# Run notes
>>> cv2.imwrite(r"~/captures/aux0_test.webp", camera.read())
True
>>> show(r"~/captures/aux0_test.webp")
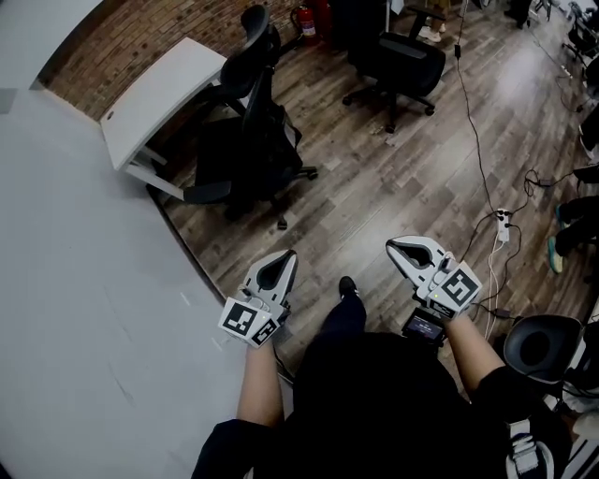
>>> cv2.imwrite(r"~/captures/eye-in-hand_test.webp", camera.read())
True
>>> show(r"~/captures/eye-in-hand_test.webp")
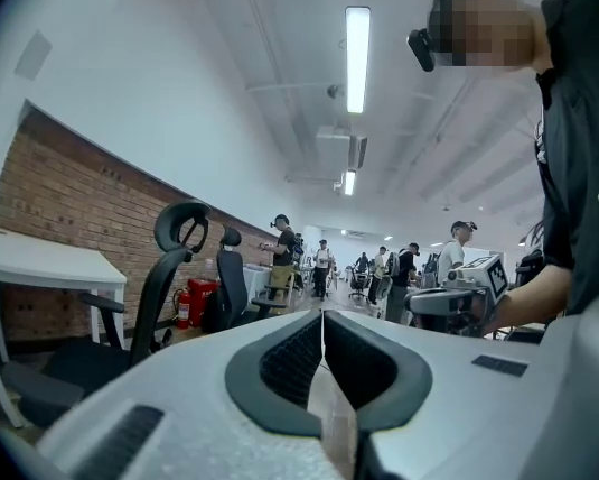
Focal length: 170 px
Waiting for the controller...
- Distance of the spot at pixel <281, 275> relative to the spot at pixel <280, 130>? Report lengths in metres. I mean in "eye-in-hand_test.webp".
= 2.63
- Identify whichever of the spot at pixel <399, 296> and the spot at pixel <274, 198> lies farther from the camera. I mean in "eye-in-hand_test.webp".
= spot at pixel <274, 198>
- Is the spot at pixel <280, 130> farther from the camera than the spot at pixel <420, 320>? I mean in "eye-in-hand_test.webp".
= yes
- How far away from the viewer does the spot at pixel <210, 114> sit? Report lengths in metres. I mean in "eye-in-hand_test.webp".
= 1.57
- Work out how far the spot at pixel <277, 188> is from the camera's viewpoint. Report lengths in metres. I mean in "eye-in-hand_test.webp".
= 3.83
